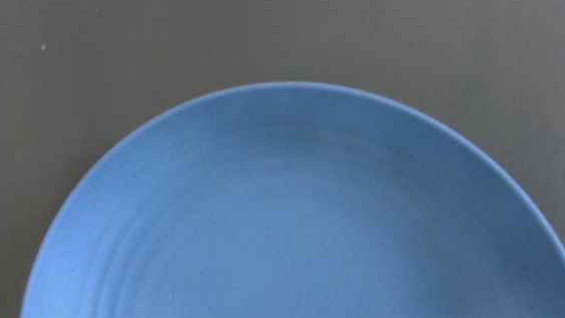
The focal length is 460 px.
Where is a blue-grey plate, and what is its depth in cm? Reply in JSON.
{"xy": [280, 232], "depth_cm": 20.5}
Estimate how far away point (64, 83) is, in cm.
23.5
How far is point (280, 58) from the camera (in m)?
0.215
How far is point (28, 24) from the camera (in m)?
0.242
